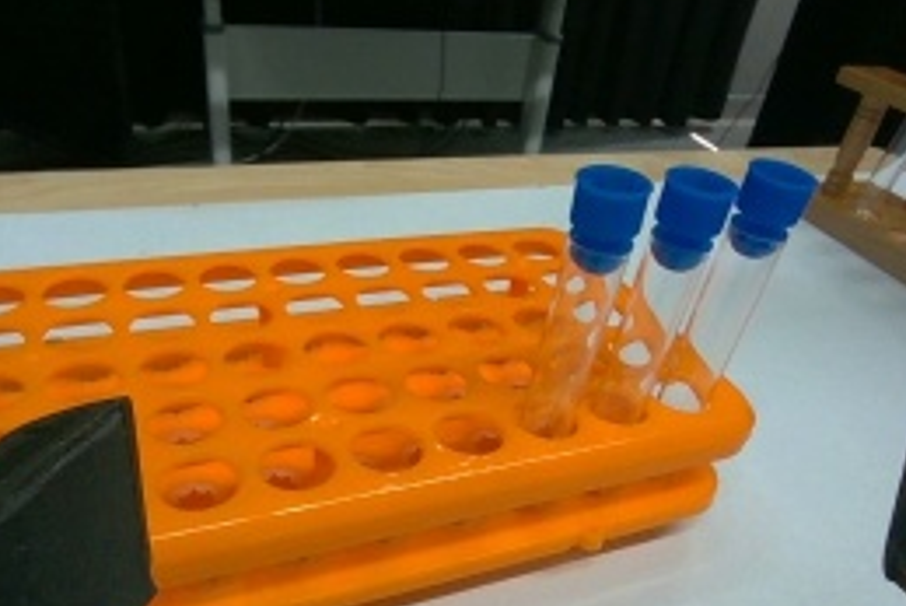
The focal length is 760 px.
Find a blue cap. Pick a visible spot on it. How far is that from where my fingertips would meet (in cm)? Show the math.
Where the fingertips would meet: at (514, 445), depth ≈ 11.2 cm
Blue cap: at (697, 194), depth ≈ 16.3 cm
Forward = object depth - fingertip depth = 16.3 - 11.2 = 5.1 cm
Right of the fingertips ≈ 4.5 cm
Down from the fingertips ≈ -5.1 cm
Straight-line distance = √(forward² + right² + down²) = √(5.1² + 4.5² + (-5.1)²) = 8.5 cm
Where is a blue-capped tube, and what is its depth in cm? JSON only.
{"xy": [610, 187], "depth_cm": 15.9}
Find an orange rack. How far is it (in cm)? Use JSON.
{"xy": [316, 366], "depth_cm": 21.0}
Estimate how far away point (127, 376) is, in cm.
19.7
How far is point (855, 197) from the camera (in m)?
0.461
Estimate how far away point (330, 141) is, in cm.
206.5
